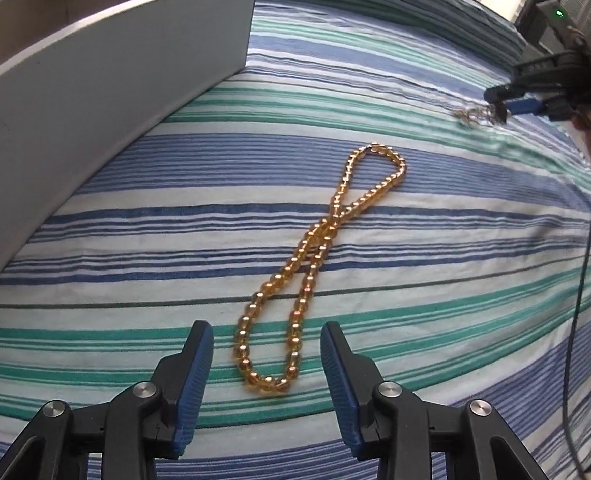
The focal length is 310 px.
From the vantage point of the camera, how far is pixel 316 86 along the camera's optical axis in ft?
0.904

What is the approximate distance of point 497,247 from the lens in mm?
220

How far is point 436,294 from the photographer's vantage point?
0.182 meters

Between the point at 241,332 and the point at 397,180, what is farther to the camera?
the point at 397,180

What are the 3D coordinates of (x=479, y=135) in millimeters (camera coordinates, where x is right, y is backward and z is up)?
(224, -316, 125)

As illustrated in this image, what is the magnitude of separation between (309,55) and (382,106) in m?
0.106

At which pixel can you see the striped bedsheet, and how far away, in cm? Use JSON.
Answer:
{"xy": [445, 279], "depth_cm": 19.0}

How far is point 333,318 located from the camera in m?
0.158

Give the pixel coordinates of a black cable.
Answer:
[580, 294]

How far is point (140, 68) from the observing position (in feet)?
0.505

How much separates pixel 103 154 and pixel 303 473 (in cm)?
21.1

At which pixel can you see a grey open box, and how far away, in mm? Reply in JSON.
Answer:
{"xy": [38, 117], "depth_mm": 105}

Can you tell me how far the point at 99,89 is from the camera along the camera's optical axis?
0.439ft

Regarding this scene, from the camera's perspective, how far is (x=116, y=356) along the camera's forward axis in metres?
0.121

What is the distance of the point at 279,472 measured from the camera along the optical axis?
11.2 centimetres

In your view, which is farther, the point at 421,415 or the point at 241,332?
the point at 241,332

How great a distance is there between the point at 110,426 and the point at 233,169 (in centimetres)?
16.6

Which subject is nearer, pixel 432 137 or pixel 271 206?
pixel 271 206

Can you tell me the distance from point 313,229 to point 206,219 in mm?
61

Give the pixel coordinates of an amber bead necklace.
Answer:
(321, 239)

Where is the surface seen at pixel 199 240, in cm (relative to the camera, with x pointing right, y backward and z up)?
(-5.1, -16.3, 0.0)
